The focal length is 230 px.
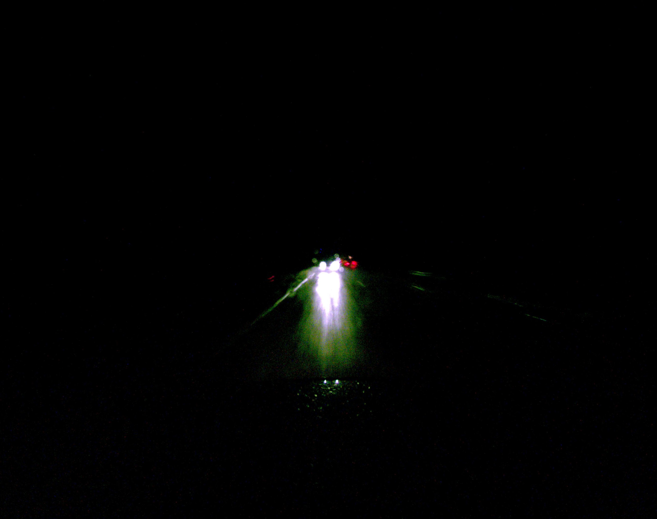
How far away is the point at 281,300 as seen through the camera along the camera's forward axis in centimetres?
921

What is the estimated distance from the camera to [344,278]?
67.8ft

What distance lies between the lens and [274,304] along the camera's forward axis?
27.3 feet

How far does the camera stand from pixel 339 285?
1495 centimetres

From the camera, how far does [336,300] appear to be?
9.67 metres

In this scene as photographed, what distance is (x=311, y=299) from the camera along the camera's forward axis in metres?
10.0

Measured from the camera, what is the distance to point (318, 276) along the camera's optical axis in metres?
23.6

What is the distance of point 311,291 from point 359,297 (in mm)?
3357

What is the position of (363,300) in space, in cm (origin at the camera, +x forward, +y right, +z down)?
(935, 138, 154)

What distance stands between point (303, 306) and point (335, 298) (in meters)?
1.75

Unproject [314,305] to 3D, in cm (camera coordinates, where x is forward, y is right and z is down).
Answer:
(859, -59, 163)

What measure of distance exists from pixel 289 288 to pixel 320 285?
3.63 meters

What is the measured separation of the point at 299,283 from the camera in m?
15.2

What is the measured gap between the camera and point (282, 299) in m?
9.46

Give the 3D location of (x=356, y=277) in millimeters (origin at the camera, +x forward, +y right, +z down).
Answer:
(21318, 2486, 1412)
